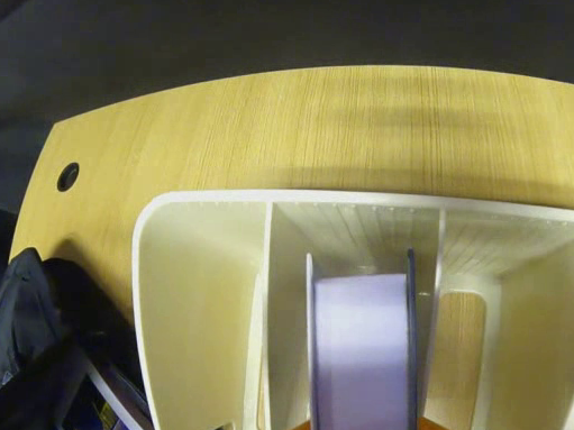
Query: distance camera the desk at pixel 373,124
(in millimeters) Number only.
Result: 373
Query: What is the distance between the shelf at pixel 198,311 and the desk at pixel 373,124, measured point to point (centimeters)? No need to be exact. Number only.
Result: 27
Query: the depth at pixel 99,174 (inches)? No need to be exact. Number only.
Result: 20
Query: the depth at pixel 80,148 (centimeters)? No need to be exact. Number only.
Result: 55
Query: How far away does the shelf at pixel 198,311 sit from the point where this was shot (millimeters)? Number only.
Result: 258
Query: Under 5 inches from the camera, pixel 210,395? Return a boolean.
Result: false
